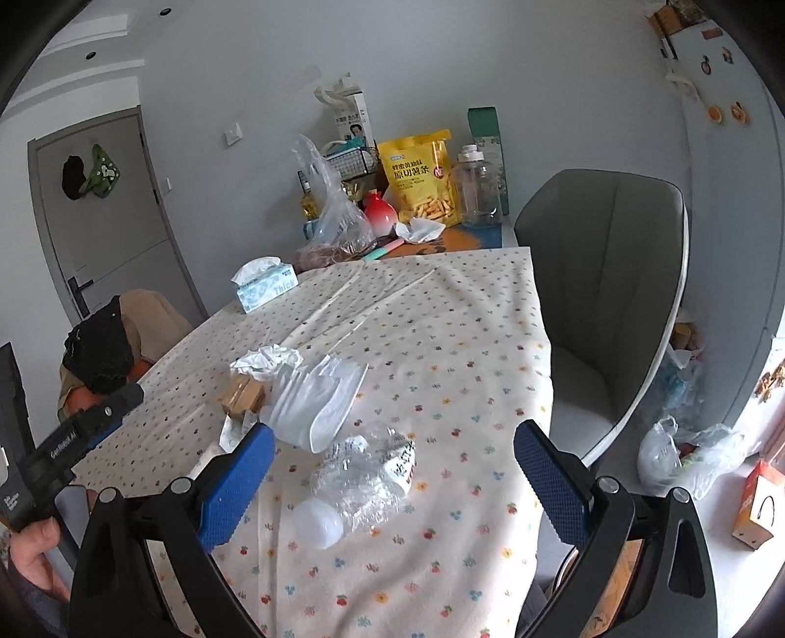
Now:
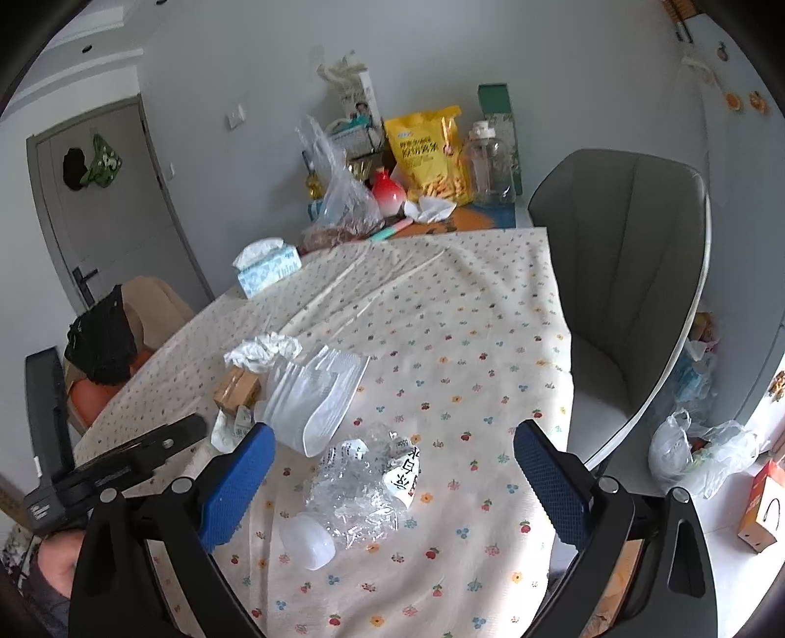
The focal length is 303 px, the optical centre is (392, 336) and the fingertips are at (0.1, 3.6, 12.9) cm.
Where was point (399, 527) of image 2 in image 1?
[398, 512]
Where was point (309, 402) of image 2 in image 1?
[314, 405]
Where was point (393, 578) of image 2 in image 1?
[394, 558]
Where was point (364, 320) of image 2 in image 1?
[360, 334]
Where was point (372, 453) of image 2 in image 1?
[372, 447]
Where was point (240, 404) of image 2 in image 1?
[246, 409]
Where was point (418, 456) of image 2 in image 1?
[414, 449]
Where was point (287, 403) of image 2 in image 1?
[293, 406]
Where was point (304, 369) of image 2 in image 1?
[309, 375]
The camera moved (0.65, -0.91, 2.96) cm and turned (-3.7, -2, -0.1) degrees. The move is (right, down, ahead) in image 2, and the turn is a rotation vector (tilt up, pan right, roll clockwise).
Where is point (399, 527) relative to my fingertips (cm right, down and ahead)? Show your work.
Match in image 1: (398, 512)
Lens distortion: too large to triangulate
Depth by eye ≈ 16.1 cm
Right of the camera ≈ 0.4 cm
Down from the camera ≈ 11.9 cm
Offset = (right, down, depth) - fingertips = (0.4, 11.9, 16.1) - (0.1, 3.6, 12.9) = (0.3, 8.3, 3.2) cm
Is that point where the fingertips would close? no
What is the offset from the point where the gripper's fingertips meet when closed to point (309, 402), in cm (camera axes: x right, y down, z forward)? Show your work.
Match in image 1: (314, 405)
Lens distortion: small
With the camera's turn undone = (314, 405) rotated by (3.7, 2, 0.1) degrees = (326, 384)
Parallax in y = 384 - 402 = -18 px
Pixels from centre = 384 - 336 = 48 px
Depth = (focal length * move down - pixels from centre * move ahead) / parallax = (303 * (-0.91) - 48 * 2.96) / (-18) = (-275.73 - 142.08) / (-18) = -417.81 / (-18) = 23.2 cm
Right of the camera ≈ -6.6 cm
Down from the camera ≈ 5.3 cm
Offset = (right, down, depth) - fingertips = (-6.6, 5.3, 23.2) - (0.1, 3.6, 12.9) = (-6.7, 1.7, 10.3) cm
Is that point where the fingertips would close? no
